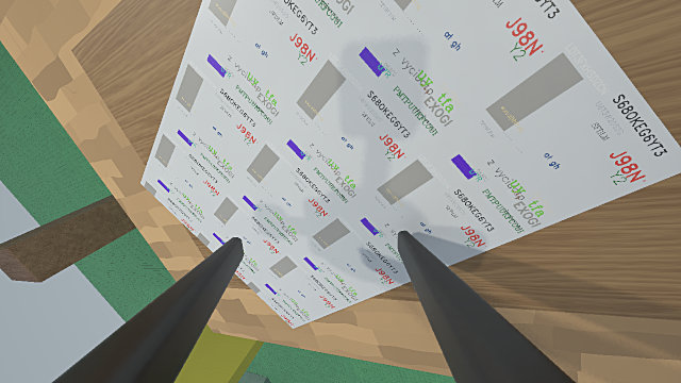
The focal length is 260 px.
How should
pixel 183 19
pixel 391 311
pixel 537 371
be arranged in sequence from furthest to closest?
pixel 391 311 → pixel 183 19 → pixel 537 371

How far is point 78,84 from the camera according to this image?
0.220 metres

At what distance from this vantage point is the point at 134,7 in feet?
0.535

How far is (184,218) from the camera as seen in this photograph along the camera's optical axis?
0.254 metres

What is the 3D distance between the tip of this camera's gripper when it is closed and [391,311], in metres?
0.092

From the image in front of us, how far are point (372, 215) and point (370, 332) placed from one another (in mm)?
123

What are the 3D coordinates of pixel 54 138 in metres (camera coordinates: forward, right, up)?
(2.010, -2.188, 0.403)

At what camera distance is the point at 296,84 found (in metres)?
0.146

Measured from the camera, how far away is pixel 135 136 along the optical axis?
0.732 feet

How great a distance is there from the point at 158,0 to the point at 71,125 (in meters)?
0.186

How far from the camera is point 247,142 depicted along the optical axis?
179 millimetres

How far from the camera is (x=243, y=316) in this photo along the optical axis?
30.6 cm

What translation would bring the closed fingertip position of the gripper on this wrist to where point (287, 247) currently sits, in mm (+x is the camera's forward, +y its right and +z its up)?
(54, -31, -14)

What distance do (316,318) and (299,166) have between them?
15.7cm

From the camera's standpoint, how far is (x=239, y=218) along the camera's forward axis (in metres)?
0.221

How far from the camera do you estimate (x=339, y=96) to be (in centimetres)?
14.0

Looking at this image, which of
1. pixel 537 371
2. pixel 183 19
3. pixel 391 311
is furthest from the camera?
pixel 391 311

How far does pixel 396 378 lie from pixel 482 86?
215.4 cm

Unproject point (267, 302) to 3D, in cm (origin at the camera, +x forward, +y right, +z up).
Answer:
(26.9, -7.5, -11.4)

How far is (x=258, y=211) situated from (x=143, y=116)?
0.385 feet

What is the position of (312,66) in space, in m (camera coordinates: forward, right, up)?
(0.138, -0.015, 0.066)

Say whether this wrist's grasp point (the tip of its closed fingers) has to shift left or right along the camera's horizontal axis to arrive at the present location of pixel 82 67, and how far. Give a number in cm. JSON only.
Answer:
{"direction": "left", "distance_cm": 19.2}

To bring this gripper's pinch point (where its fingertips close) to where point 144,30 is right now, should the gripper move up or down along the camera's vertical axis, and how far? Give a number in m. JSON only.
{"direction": "up", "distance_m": 0.135}

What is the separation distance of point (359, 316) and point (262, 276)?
0.097 metres

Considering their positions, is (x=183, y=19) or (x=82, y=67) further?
(x=82, y=67)

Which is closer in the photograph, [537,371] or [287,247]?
[537,371]

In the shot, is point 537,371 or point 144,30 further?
point 144,30
